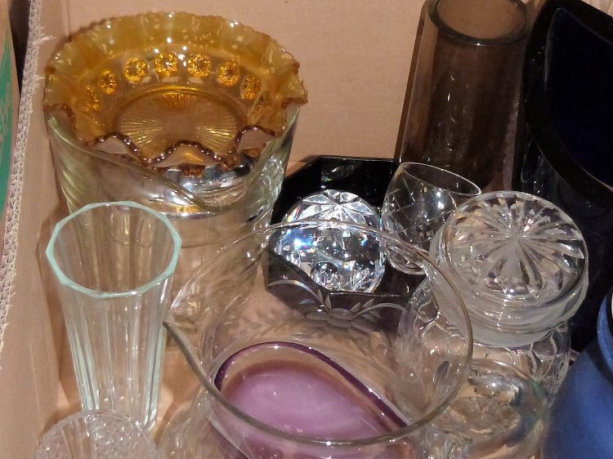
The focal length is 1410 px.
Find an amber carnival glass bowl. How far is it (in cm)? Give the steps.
Location: (173, 91)
Opposite edges: (46, 83), (305, 96)
Apparent size = sqrt((305 - 46)**2 + (96 - 83)**2) = 259 px
Physical size ~ 17.6 cm
Distance from the camera = focal length * physical size / apparent size = 1410 * 17.6 / 259 = 95.8 cm
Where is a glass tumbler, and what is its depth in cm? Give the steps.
Location: (115, 300)
Opposite edges: (109, 203), (123, 412)
Apparent size = sqrt((123 - 109)**2 + (412 - 203)**2) = 209 px
Physical size ~ 12.5 cm
Distance from the camera = focal length * physical size / apparent size = 1410 * 12.5 / 209 = 84.3 cm
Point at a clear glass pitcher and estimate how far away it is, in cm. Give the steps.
Location: (328, 414)
Opposite edges: (163, 440), (534, 382)
Apparent size = sqrt((534 - 163)**2 + (440 - 382)**2) = 376 px
Physical size ~ 21.5 cm
Distance from the camera = focal length * physical size / apparent size = 1410 * 21.5 / 376 = 80.6 cm
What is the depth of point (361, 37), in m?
1.013
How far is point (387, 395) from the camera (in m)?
0.836
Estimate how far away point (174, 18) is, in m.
0.966
